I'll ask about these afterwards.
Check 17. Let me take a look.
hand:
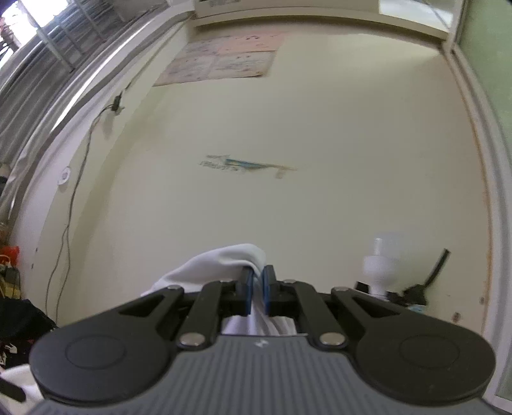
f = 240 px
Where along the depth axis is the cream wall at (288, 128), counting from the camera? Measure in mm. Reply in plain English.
Close to 649 millimetres.

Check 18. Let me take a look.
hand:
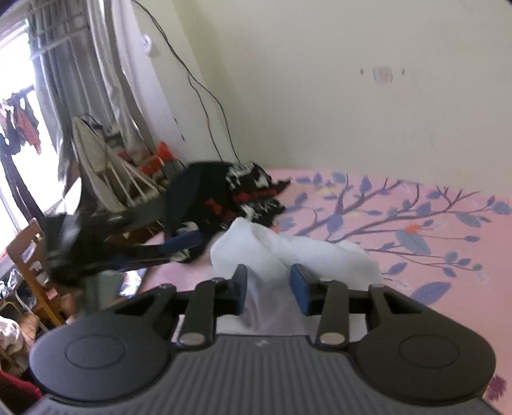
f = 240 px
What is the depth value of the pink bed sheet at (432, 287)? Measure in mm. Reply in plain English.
About 209 millimetres from the camera.

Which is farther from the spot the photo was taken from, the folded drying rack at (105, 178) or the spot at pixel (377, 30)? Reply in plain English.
The folded drying rack at (105, 178) is further away.

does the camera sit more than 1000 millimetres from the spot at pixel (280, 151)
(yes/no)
No

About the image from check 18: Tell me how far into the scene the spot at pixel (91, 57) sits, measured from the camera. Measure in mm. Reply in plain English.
Its depth is about 1219 millimetres.

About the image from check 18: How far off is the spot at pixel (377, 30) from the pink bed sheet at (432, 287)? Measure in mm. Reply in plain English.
approx 376 millimetres

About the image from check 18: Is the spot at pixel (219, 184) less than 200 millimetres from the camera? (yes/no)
No

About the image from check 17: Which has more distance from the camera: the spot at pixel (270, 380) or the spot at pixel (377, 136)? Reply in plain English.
The spot at pixel (377, 136) is the more distant one.

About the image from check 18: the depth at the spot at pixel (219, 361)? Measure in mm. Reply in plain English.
Around 48 millimetres.

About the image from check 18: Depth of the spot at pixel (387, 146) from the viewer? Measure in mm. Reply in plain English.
It's roughly 388 millimetres from the lens.

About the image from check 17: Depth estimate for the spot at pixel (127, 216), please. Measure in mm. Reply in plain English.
About 653 millimetres from the camera.

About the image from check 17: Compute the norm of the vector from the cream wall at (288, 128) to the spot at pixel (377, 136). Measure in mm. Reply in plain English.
I get 256 millimetres.

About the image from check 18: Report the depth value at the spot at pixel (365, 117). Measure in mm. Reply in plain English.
I'd say 386 millimetres.

